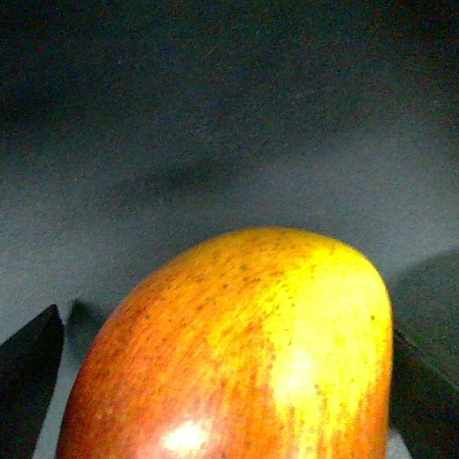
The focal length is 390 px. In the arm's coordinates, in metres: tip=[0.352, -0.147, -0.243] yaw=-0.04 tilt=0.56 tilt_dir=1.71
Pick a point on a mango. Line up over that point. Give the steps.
Mango: pixel (241, 351)
Spot straight below the gripper: (204, 315)
Error right in the picture ≈ 0.007 m
Error up in the picture ≈ 0.002 m
Picture right, in the arm's axes = (cos(yaw), sin(yaw)) = (cos(-0.04), sin(-0.04)) = (0.999, -0.040)
Picture up, in the arm's axes = (-sin(yaw), cos(yaw)) = (0.040, 0.999)
Move = error right × picture right + error up × picture up = 0.007 × (0.999, -0.040) + 0.002 × (0.040, 0.999) = (0.007, 0.002) m
Goal = tip + move = (0.352, -0.147) + (0.007, 0.002) = (0.359, -0.145) m
Length of the move = √(0.007² + 0.002²) = 0.007 m
Lined up before moving (within 0.02 m)? 0.007 < 0.02, so yes
